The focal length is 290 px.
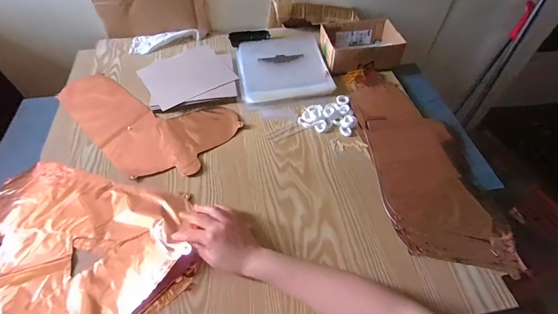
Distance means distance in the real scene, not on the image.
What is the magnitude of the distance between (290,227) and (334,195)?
0.10 m

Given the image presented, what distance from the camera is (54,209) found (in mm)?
517

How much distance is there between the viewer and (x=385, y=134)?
62.2 centimetres

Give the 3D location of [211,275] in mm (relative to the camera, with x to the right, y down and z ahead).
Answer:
(-103, 181, 448)

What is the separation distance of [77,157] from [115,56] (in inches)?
13.25

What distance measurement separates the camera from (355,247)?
1.577ft

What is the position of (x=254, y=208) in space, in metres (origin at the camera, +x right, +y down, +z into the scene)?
(-0.043, 0.093, 0.521)

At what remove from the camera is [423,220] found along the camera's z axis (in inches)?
20.77

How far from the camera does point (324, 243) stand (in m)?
0.48

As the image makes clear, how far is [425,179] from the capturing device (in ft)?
1.89

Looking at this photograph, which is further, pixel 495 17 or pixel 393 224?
pixel 495 17

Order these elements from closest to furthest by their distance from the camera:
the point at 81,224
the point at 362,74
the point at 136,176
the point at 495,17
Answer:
1. the point at 81,224
2. the point at 136,176
3. the point at 362,74
4. the point at 495,17

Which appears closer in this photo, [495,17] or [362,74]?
[362,74]

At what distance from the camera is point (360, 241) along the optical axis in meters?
0.49

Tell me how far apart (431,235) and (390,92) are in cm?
34.9

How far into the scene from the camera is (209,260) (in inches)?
17.25

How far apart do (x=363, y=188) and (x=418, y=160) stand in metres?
0.14

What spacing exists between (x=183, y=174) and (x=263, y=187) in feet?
0.51

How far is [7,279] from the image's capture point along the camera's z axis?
0.44 m

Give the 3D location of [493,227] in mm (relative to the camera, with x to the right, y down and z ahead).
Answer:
(386, 126, 523)

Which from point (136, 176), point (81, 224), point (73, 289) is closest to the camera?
point (73, 289)

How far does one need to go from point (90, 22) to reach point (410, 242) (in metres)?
1.03

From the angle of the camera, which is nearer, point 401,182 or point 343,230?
point 343,230
